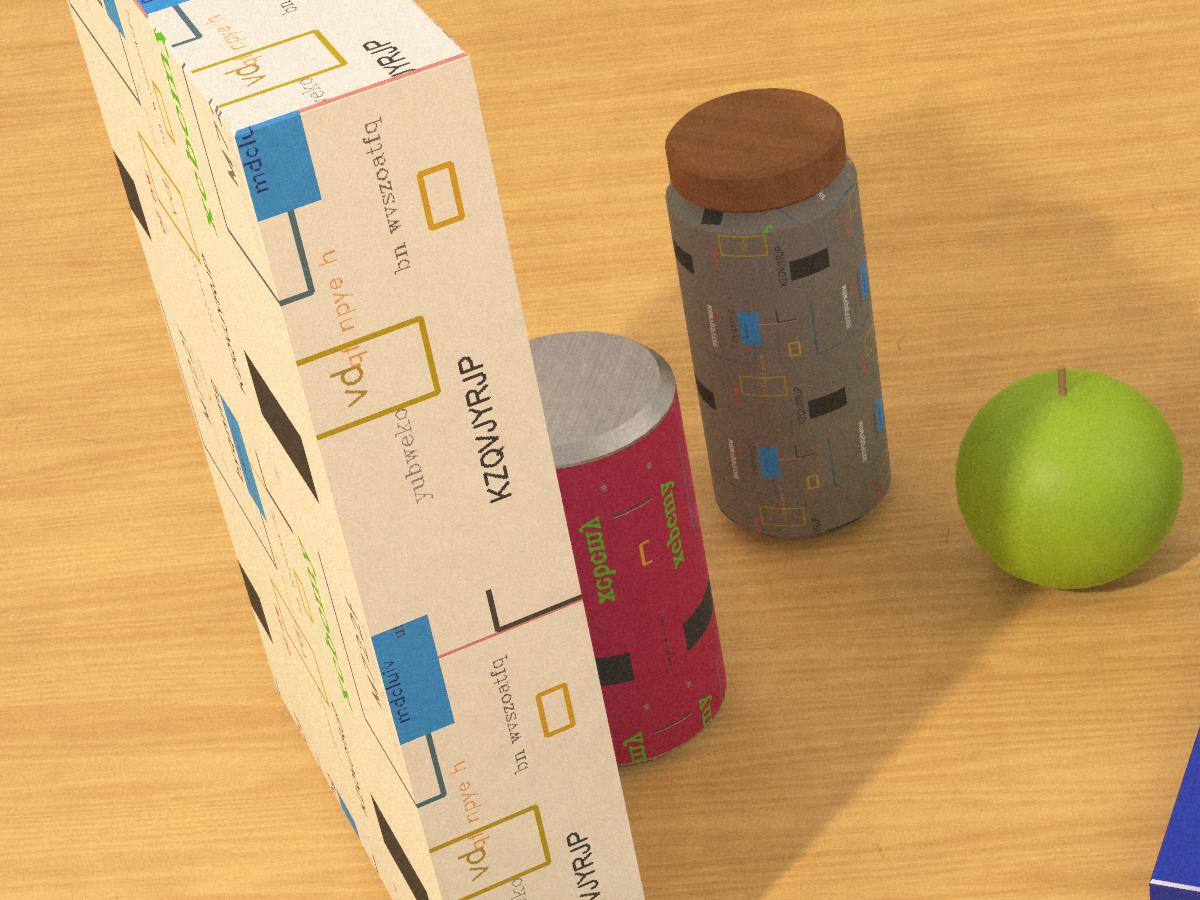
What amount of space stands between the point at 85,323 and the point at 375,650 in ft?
1.597

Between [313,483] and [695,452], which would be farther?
[695,452]

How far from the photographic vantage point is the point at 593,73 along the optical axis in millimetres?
1165

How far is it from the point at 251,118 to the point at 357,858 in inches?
12.14

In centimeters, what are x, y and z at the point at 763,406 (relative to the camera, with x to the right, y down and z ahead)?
(5.3, -1.4, 82.6)

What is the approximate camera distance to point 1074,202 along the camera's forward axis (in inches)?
39.75

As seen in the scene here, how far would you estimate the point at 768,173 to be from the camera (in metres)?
0.779

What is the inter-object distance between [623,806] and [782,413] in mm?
201

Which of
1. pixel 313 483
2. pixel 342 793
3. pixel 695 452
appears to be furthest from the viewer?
pixel 695 452

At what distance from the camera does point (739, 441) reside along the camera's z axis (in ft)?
2.755

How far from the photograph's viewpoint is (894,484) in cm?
88.0

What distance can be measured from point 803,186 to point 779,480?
10.8 centimetres

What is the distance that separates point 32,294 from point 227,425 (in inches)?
15.74

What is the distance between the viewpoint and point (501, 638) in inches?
24.38

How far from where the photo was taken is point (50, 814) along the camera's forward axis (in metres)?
0.810

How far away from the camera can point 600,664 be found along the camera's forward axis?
29.80 inches

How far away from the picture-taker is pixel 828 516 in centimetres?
85.1

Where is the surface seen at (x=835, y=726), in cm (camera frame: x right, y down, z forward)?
(7.2, 8.5, 78.6)

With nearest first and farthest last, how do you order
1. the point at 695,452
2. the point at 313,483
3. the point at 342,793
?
the point at 313,483 < the point at 342,793 < the point at 695,452

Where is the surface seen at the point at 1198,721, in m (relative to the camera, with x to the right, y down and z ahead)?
(0.178, 0.081, 0.762)

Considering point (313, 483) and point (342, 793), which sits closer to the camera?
point (313, 483)

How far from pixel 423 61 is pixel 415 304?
0.055 m
